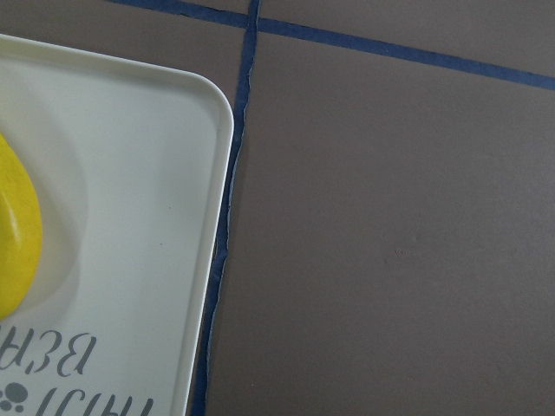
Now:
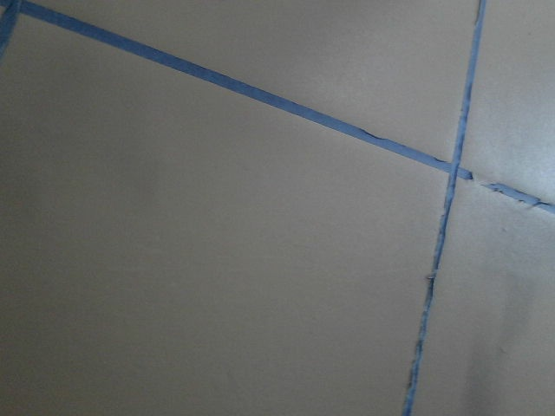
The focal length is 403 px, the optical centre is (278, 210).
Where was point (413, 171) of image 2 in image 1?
out of view
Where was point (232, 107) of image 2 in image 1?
[469, 90]
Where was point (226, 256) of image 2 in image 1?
[481, 247]
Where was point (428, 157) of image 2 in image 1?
out of view
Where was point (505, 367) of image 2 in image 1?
out of view
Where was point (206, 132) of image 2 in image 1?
[447, 121]
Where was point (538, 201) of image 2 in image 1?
out of view
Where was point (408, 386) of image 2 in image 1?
out of view
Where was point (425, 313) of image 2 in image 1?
out of view
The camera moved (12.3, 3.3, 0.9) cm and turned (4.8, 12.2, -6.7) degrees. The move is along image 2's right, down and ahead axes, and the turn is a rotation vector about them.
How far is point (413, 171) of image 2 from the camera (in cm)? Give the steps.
Same point in image 1: out of view, so can't triangulate
Depth by eye ~ 39.0 cm
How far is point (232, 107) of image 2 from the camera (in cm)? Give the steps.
Same point in image 1: (469, 90)
Lens distortion: small
Without the rotation = (469, 90) rotated by (-4.8, -12.2, 6.7) degrees = (379, 149)
Shift in x = 379 - 232 = 147 px
Pixels from centre = 379 - 278 = 101 px
Depth = (focal length * move right - pixels from centre * move ahead) / shift = (403 * 12.3 - 101 * 0.9) / 147 = (4956.9 - 90.9) / 147 = 4866 / 147 = 33.1 cm
